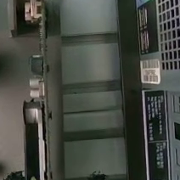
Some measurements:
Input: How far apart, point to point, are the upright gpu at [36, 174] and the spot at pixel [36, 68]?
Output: 6.4 centimeters.
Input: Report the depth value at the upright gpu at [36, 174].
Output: 19.7 centimeters.
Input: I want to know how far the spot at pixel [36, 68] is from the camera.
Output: 19.9 centimeters.
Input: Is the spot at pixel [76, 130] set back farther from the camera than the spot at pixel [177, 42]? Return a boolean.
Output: True
